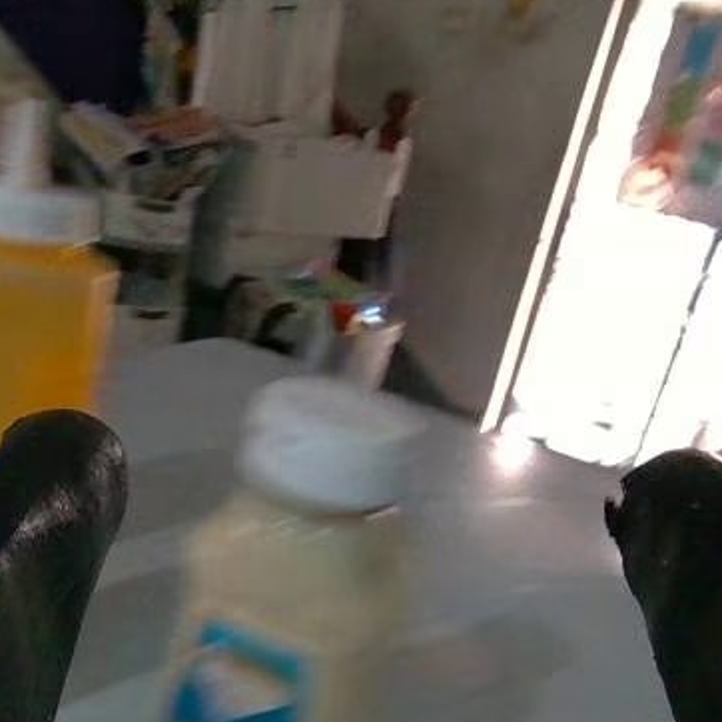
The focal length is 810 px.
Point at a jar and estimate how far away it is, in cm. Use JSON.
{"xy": [280, 631], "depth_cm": 19.3}
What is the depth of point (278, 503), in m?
0.19
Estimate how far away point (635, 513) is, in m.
0.10
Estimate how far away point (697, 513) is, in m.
0.09
